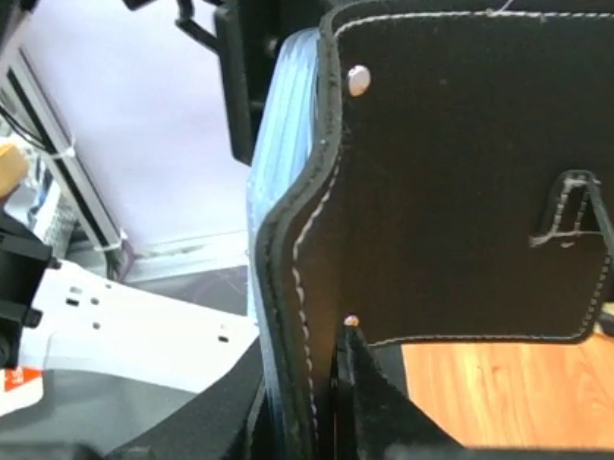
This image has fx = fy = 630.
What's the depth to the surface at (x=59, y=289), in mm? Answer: About 423 mm.
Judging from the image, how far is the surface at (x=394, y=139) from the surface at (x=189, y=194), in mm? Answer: About 640 mm.
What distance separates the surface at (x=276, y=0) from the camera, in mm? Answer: About 174 mm.
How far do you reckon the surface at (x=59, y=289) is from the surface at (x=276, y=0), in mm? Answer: About 310 mm.
